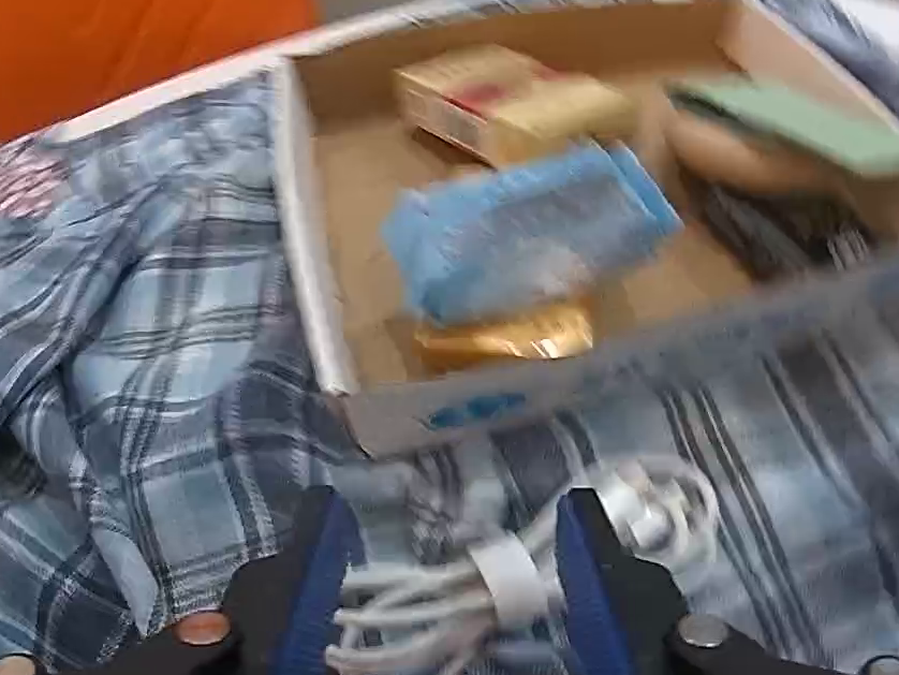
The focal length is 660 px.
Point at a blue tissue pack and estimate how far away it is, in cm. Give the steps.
Position in the image: (527, 235)
Edges: (515, 168), (549, 301)
Apparent span = √((549 - 515)² + (301 - 168)²) = 137 px
True span ≈ 4.1 cm
Distance from the camera = focal length × true span / apparent span = 660 × 4.1 / 137 = 19.8 cm
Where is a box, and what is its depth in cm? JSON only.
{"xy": [329, 94], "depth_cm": 28.7}
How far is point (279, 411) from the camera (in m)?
0.19
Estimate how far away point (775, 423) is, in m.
0.19
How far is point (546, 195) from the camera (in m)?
0.18
